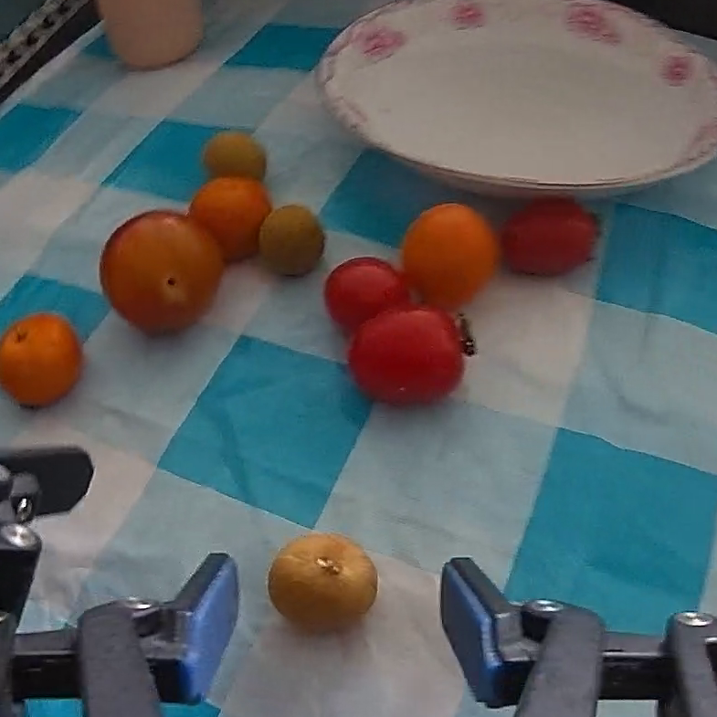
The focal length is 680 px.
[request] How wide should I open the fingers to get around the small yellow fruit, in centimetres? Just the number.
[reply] 2.8
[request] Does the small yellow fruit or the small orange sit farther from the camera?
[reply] small orange
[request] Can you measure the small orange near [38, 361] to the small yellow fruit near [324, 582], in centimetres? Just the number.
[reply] 12.5
